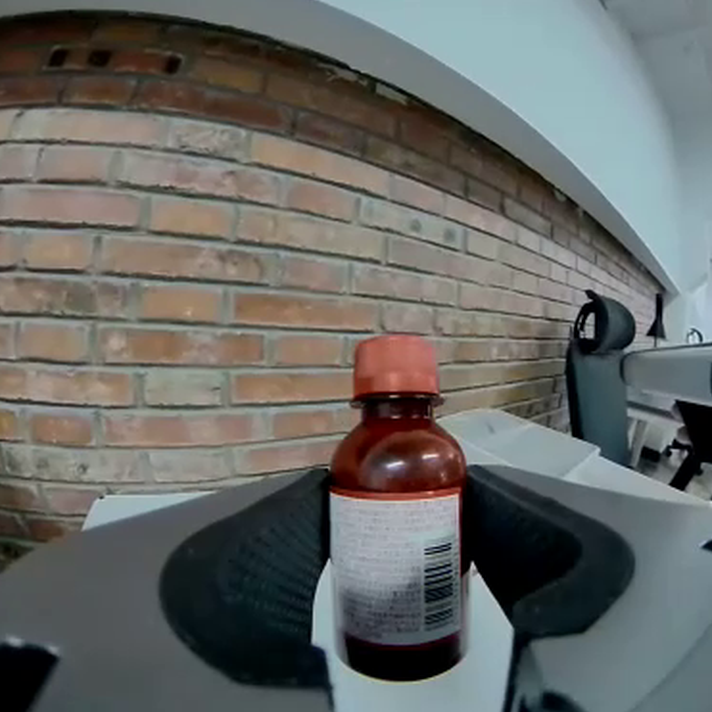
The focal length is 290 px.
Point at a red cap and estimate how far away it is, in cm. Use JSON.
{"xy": [392, 363], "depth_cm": 8.8}
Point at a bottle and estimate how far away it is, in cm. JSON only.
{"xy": [400, 565], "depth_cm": 6.6}
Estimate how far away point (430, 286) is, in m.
0.533
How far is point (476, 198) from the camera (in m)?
0.574
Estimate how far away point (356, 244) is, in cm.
44.5
